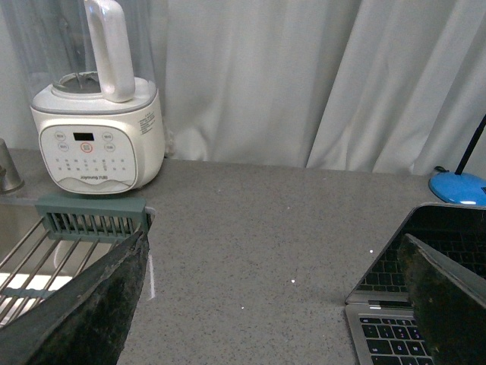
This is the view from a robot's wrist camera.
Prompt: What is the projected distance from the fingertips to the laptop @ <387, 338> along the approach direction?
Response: Approx. 0.142 metres

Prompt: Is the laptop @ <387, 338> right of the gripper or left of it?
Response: Right

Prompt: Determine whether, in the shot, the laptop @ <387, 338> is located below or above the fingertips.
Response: Below

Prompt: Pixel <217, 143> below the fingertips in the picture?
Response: No

